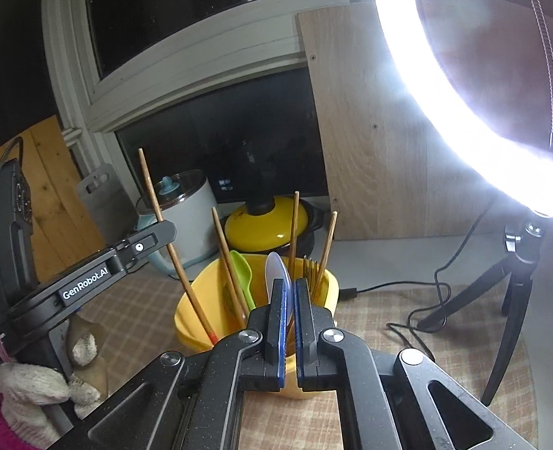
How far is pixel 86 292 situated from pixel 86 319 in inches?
20.03

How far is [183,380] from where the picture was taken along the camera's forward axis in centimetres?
6.4

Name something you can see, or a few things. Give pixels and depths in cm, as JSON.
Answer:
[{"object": "green spoon", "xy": [241, 276], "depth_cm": 27.5}, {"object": "pale spoon", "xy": [274, 269], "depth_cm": 14.1}]

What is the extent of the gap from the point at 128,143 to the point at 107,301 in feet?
1.468

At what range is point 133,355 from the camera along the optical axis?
342 millimetres

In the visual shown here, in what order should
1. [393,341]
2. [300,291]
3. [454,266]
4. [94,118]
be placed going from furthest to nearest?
[94,118], [454,266], [393,341], [300,291]

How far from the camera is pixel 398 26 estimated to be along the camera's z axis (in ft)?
0.397

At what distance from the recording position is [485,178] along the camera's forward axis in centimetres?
13.4

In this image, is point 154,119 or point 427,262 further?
point 154,119

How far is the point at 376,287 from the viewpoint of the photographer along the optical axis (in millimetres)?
357

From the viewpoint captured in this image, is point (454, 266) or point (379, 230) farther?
point (379, 230)

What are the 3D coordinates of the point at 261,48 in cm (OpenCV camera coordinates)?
(-3.0, -30.2, 36.0)

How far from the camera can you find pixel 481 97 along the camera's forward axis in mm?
110

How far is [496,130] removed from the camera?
111 millimetres

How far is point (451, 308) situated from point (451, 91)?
0.223 meters

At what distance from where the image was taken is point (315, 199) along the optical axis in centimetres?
57.5

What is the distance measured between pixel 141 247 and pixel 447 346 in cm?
35.0

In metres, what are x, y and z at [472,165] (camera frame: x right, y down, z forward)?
(0.141, -0.042, 0.140)
